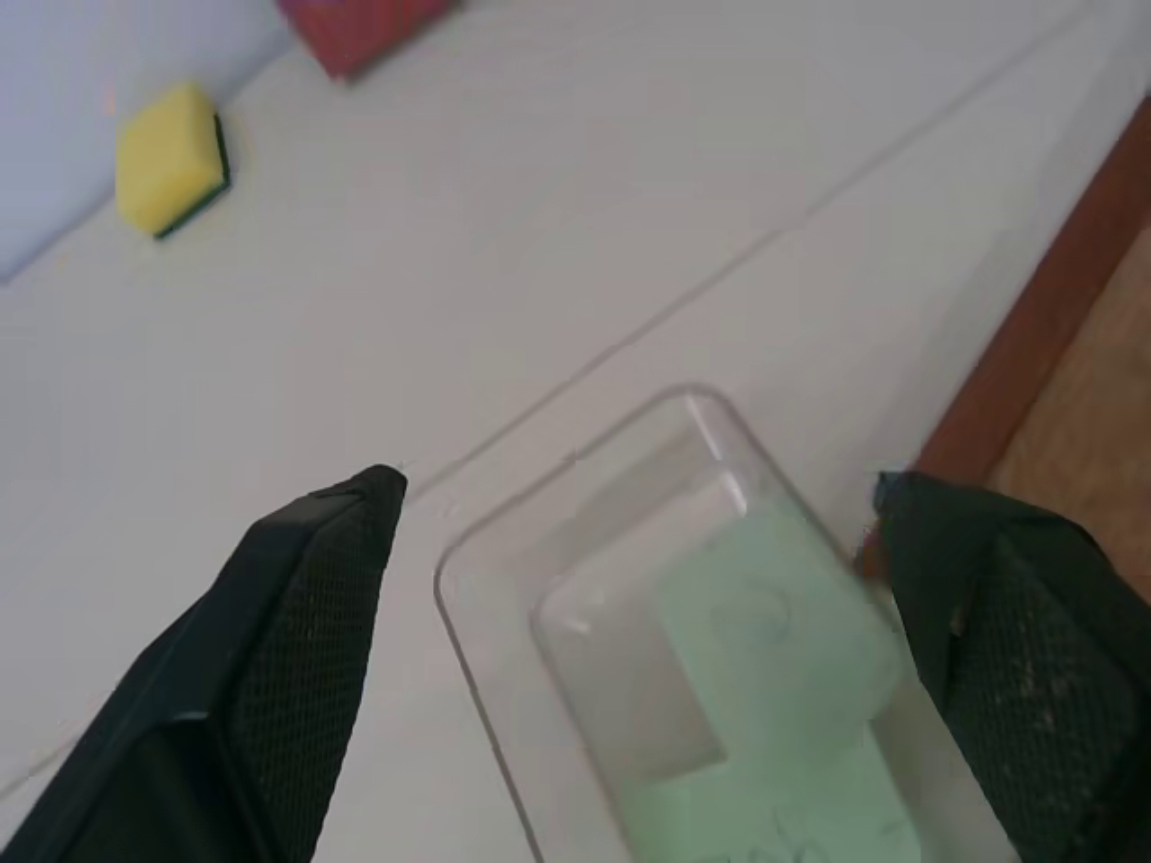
I'm about to grab the yellow sponge. How wide is it? Measure in m.
Answer:
0.086
